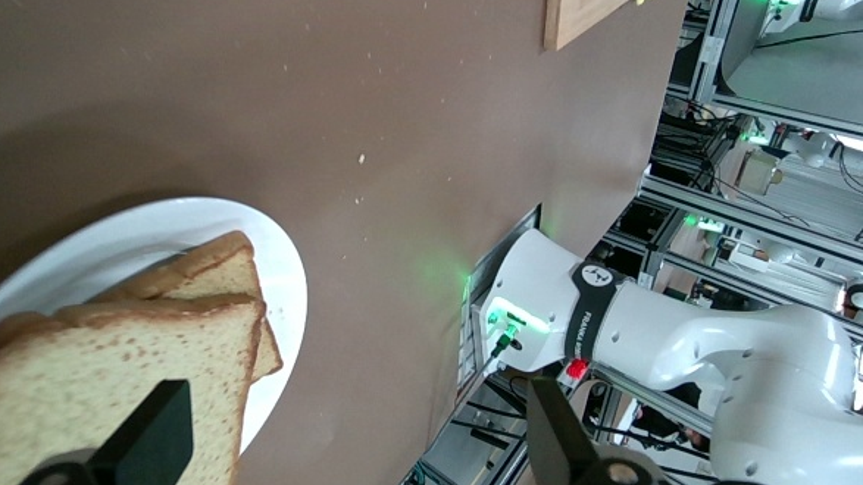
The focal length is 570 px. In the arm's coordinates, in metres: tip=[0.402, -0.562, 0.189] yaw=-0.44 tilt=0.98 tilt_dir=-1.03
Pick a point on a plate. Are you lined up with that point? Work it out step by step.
Plate: pixel (149, 234)
Where the gripper would land, going straight down: (55, 174)
Error right in the picture ~ 0.022 m
Error up in the picture ~ -0.037 m
Picture right, in the arm's axes = (cos(yaw), sin(yaw)) = (cos(-0.44), sin(-0.44)) = (0.905, -0.426)
Picture up, in the arm's axes = (-sin(yaw), cos(yaw)) = (0.426, 0.905)
Move = error right * picture right + error up * picture up = 0.022 * (0.905, -0.426) + (-0.037) * (0.426, 0.905) = (0.004, -0.043) m
Target = tip + move = (0.402, -0.562) + (0.004, -0.043) = (0.406, -0.605) m
Distance to move = sqrt(0.004**2 + (-0.043)**2) = 0.043 m
Lined up (within 0.02 m)? 0.043 >= 0.02, so no
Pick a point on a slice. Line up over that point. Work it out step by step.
Slice: pixel (61, 381)
Where the gripper would land, going straight down: (55, 174)
Error right in the picture ~ -0.043 m
Error up in the picture ~ -0.066 m
Picture right, in the arm's axes = (cos(yaw), sin(yaw)) = (cos(-0.44), sin(-0.44)) = (0.905, -0.426)
Picture up, in the arm's axes = (-sin(yaw), cos(yaw)) = (0.426, 0.905)
Move = error right * picture right + error up * picture up = -0.043 * (0.905, -0.426) + (-0.066) * (0.426, 0.905) = (-0.067, -0.041) m
Target = tip + move = (0.402, -0.562) + (-0.067, -0.041) = (0.335, -0.603) m
Distance to move = sqrt((-0.067)**2 + (-0.041)**2) = 0.079 m
Lined up already (within 0.02 m)? 0.079 >= 0.02, so no
